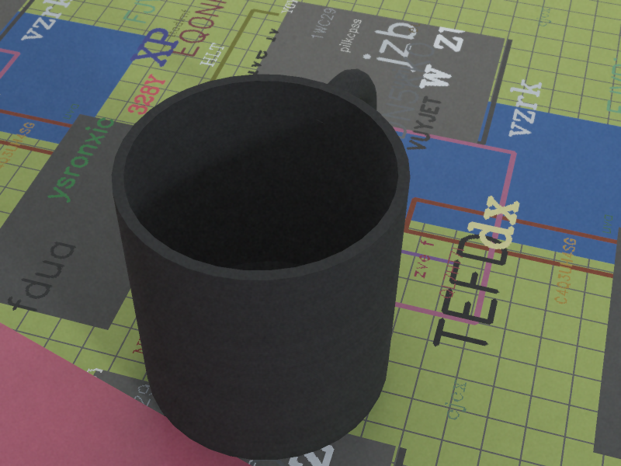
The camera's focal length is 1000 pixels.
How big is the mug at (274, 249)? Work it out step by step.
True span ≈ 10.9 cm
Edges: (241, 75), (312, 451)
Apparent span = sqrt((312 - 241)^2 + (451 - 75)^2) = 383 px
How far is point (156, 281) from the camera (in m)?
0.244
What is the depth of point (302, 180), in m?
0.304
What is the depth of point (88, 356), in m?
0.312
